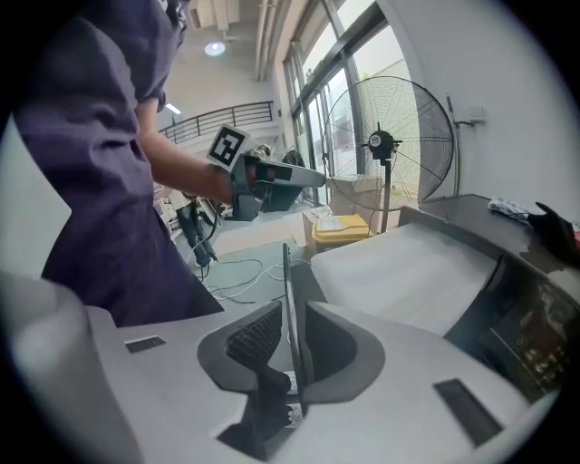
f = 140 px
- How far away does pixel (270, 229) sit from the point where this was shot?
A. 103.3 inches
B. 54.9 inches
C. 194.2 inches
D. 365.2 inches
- A
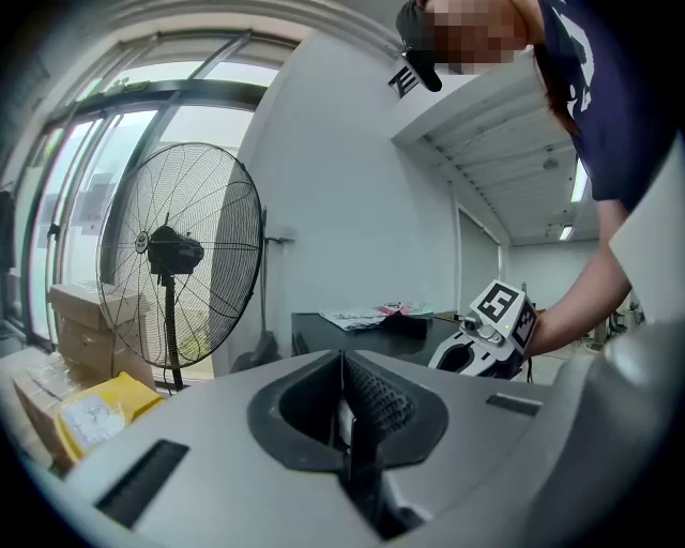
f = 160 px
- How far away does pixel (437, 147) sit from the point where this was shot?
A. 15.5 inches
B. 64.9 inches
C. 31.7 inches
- B
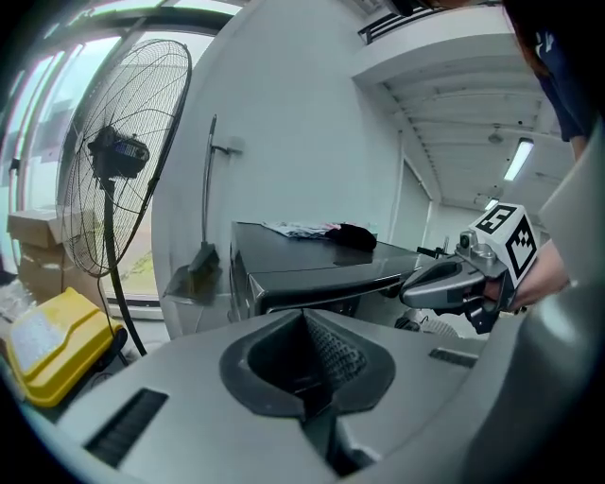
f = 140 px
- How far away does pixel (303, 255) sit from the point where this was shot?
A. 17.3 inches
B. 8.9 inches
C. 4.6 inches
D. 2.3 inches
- B
